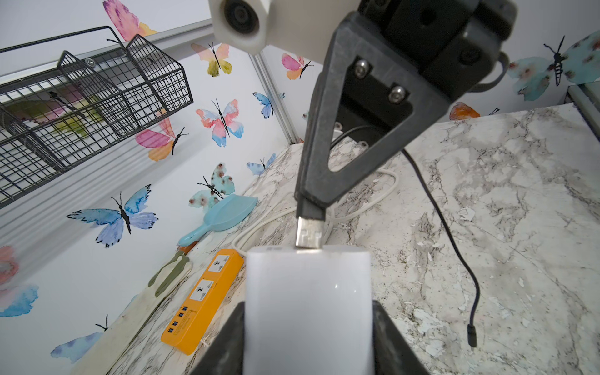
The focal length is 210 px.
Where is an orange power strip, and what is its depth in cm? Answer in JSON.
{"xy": [186, 328], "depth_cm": 31.1}
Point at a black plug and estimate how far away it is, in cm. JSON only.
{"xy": [472, 333], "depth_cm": 21.4}
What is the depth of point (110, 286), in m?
0.44
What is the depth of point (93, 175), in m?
0.42
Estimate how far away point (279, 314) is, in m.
0.07
